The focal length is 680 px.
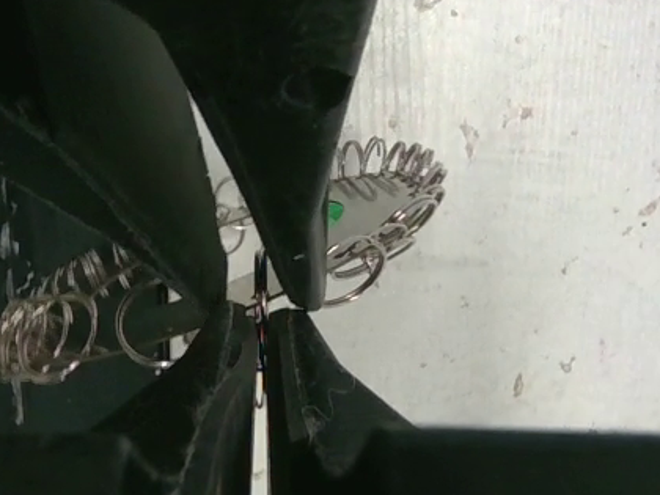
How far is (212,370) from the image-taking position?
0.325 feet

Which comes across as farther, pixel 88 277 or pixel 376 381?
pixel 376 381

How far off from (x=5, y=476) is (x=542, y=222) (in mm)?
293

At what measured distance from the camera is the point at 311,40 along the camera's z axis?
6.7cm

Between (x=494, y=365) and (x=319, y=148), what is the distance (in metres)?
0.246

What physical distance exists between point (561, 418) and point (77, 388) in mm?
220

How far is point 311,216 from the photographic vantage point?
0.357ft

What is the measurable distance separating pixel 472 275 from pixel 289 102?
23.6 cm

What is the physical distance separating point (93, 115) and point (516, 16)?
0.236 m

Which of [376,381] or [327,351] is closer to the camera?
[327,351]

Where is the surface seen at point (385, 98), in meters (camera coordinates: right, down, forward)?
(0.022, -0.062, 0.284)

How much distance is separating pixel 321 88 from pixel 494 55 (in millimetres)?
227

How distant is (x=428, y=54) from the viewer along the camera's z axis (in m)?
0.283

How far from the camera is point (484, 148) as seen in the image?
0.294 m

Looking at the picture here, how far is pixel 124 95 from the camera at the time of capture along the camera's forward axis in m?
0.099

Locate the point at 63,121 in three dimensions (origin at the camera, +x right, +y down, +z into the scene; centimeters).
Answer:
(-3.3, -1.5, 8.1)

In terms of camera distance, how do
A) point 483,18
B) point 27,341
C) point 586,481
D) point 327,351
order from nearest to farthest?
point 586,481
point 327,351
point 27,341
point 483,18

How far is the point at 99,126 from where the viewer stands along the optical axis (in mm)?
89

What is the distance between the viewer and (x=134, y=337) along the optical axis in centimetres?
16.4

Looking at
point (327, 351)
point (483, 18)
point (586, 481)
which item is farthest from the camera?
point (483, 18)

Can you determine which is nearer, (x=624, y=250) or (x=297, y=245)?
(x=297, y=245)

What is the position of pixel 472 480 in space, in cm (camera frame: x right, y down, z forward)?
(0.7, 1.1, 3.4)

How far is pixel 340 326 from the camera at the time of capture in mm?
302
